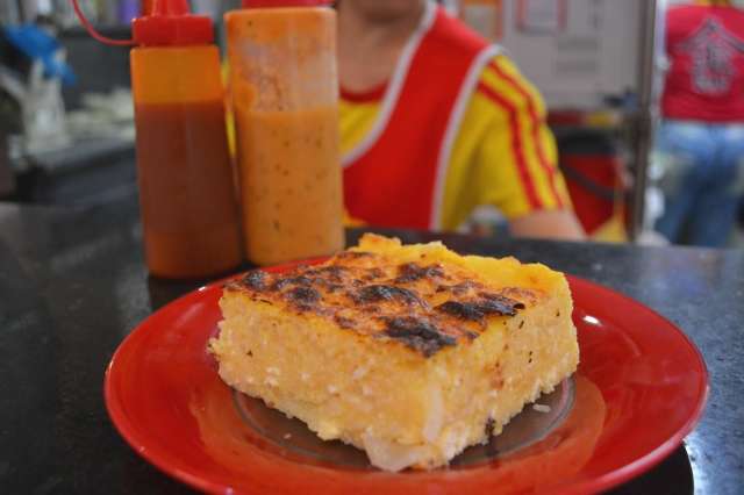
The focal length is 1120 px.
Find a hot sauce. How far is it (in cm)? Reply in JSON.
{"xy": [183, 155], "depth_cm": 58.2}
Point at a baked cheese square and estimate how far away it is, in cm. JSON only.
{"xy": [398, 346], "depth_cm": 38.7}
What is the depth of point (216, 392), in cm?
44.4
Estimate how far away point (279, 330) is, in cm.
42.6
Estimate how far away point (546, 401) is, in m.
0.434
